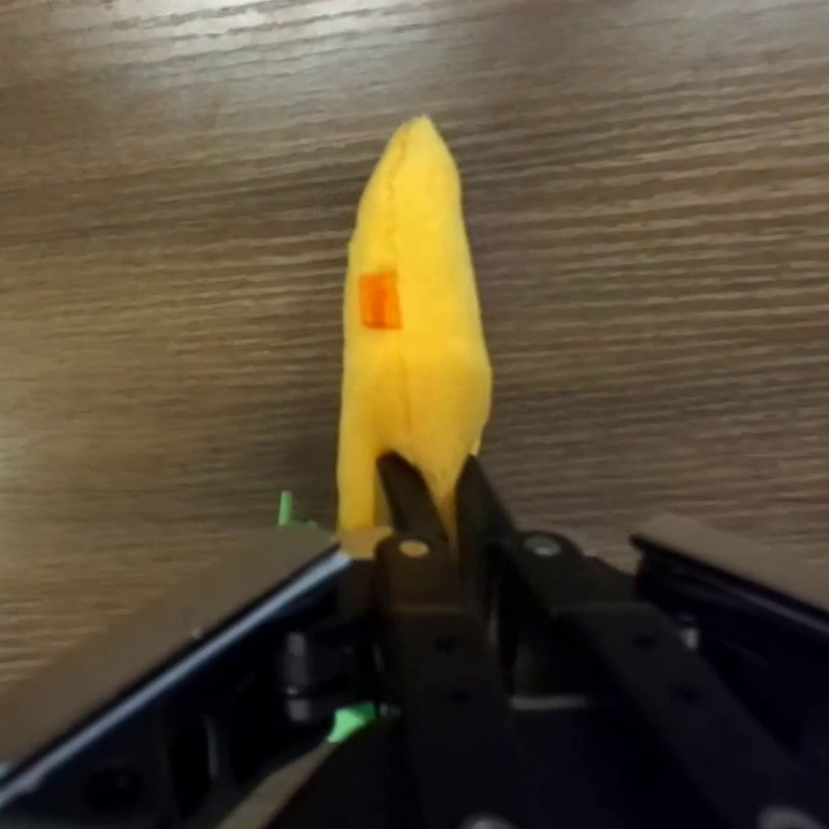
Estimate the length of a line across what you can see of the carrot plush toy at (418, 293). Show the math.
Physical size ≈ 6.9 cm
Endpoints: (412, 464), (426, 117)
Size in pixels = √((426 - 412)² + (464 - 117)²) = 347 px
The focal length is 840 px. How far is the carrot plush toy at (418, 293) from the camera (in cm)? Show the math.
Depth = focal length × physical size / size in pixels = 840 × 6.9 / 347 = 16.7 cm
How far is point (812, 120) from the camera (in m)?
0.183
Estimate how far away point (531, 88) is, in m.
0.190
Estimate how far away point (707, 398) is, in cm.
20.3
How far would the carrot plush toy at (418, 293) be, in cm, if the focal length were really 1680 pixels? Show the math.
Depth = focal length × physical size / size in pixels = 1680 × 6.9 / 347 = 33.4 cm
